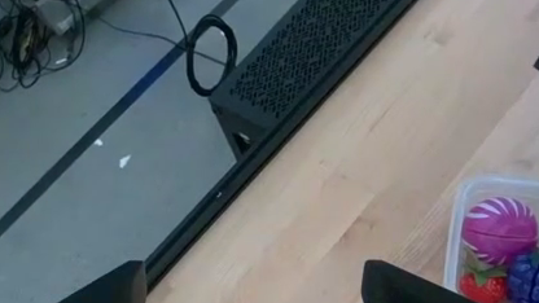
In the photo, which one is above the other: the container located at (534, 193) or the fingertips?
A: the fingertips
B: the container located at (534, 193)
B
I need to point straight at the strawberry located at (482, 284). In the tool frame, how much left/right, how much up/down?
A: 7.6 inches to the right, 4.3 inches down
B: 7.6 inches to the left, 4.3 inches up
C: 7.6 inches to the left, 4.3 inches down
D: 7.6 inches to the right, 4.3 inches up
A
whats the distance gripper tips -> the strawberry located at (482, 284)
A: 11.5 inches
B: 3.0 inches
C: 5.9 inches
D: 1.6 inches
A
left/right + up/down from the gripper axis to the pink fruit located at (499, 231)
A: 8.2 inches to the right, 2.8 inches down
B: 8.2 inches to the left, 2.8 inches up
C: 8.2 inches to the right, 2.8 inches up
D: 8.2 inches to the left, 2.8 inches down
A
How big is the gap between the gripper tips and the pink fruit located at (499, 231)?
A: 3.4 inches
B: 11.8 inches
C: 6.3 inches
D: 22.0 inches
B
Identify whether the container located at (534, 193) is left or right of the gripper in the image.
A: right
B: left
A
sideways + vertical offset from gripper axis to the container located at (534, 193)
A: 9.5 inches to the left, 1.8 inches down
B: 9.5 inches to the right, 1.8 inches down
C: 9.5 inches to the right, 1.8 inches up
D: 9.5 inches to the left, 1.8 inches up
B
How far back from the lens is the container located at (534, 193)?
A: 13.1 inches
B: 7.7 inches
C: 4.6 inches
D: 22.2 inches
A
